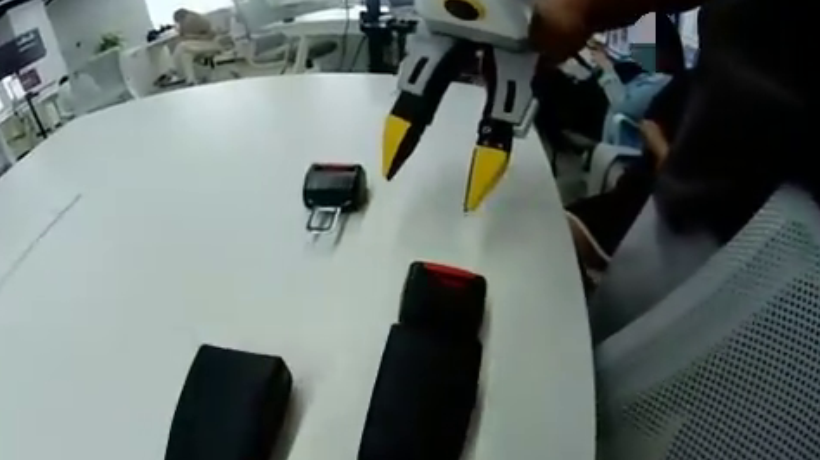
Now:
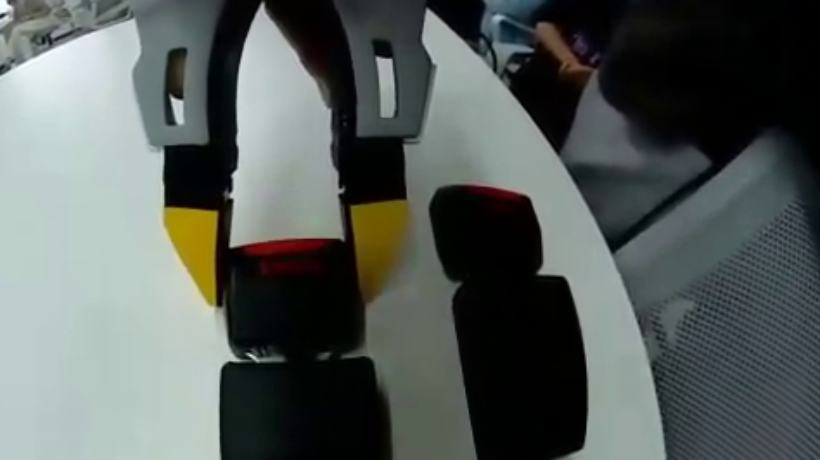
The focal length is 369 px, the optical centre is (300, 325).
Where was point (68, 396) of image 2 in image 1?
[129, 343]
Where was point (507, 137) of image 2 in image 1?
[527, 234]
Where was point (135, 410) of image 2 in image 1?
[164, 362]
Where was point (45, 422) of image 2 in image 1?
[108, 354]
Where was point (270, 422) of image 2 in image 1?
[220, 377]
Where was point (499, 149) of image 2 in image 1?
[511, 244]
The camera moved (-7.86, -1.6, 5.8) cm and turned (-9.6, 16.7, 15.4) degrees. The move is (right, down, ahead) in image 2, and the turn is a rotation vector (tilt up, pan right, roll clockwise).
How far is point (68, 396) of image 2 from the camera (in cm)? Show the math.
Match in image 1: (129, 343)
Lens distortion: too large to triangulate
Depth by eye: about 14.5 cm
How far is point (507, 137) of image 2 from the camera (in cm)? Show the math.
Match in image 1: (527, 234)
Lens distortion: too large to triangulate
Depth by eye: about 21.9 cm
